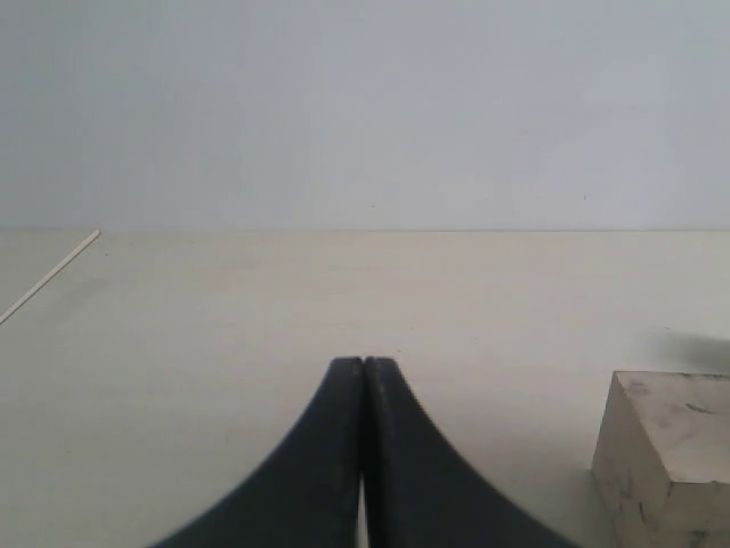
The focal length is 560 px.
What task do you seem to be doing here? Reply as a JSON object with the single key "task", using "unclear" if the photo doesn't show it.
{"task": "unclear"}
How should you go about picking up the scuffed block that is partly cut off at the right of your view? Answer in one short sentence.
Move right until the whole block is in view, then grip it squarely by two opposite sides.
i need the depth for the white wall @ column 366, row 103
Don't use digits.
six hundred twenty-seven millimetres
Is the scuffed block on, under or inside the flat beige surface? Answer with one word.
On
